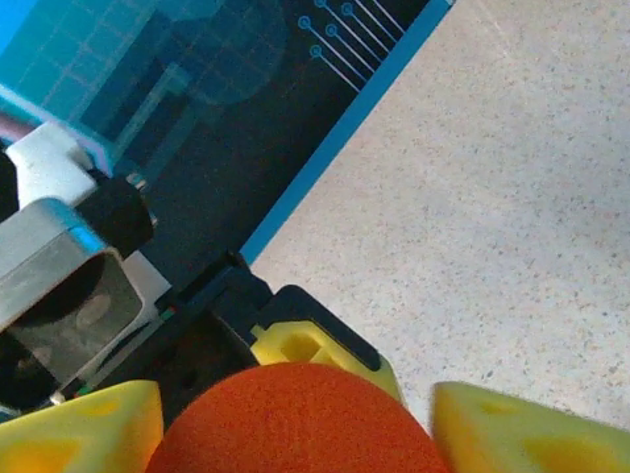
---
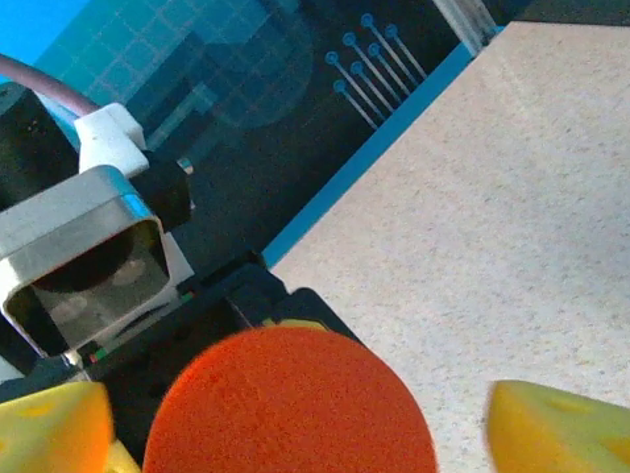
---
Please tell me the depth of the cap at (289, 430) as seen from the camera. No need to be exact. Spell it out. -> eighty-nine millimetres
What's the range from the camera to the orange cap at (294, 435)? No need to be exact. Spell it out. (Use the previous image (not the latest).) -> seventy-seven millimetres
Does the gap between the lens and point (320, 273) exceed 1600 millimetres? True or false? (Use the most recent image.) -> false
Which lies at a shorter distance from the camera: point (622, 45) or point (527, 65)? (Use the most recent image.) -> point (622, 45)
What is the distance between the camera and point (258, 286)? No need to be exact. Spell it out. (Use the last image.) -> one hundred eighty-five millimetres
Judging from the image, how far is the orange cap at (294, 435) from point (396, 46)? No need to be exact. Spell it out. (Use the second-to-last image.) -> seven hundred seventy-one millimetres
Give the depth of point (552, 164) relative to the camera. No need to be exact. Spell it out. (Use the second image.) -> five hundred twenty-two millimetres
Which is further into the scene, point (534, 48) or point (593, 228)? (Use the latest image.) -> point (534, 48)
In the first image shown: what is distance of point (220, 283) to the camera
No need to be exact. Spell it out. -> one hundred seventy-six millimetres
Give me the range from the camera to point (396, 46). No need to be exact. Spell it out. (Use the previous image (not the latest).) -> seven hundred seventy millimetres
